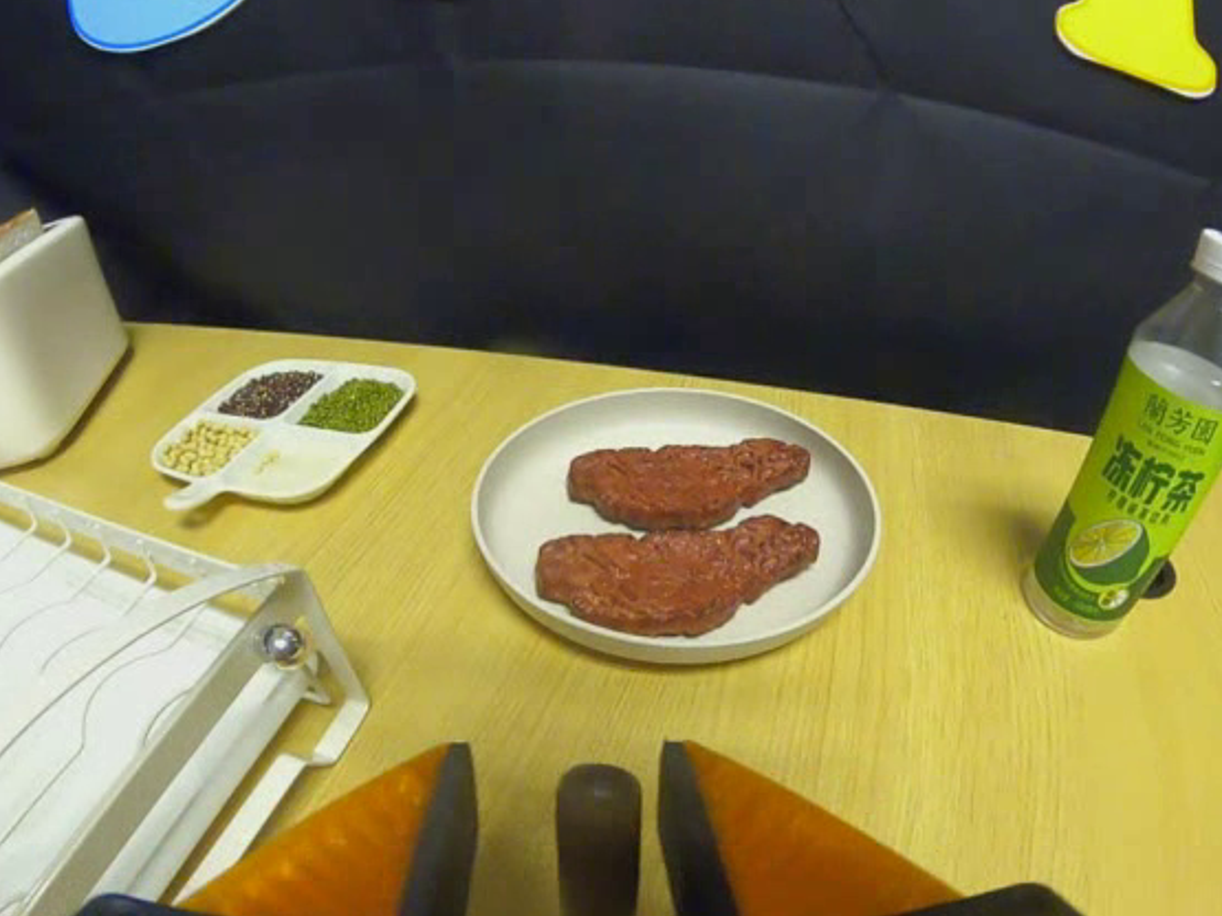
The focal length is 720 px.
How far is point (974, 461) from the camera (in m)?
0.382
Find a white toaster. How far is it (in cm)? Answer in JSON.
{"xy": [5, 337], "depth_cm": 37.9}
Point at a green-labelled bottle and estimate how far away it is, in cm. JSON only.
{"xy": [1190, 382], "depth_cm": 19.5}
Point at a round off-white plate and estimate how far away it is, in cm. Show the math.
Position in the image: (525, 509)
Edge pixels: (474, 526), (879, 526)
Size in the image = 879 − 474 = 405 px
Actual size ≈ 19.6 cm
Depth = focal length × actual size ÷ size in the image = 720 × 19.6 ÷ 405 = 34.8 cm
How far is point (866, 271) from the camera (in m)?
0.479
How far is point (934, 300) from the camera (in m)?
0.479
